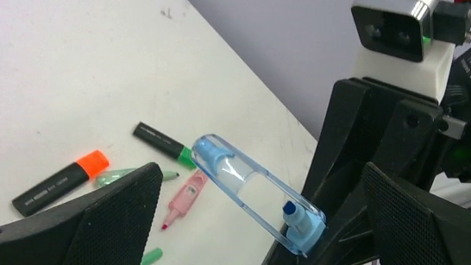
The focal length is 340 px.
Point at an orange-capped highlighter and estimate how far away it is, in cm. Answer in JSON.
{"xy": [74, 175], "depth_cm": 38.4}
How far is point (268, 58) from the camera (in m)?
0.794
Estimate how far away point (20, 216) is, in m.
0.343
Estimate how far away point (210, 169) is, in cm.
18.4
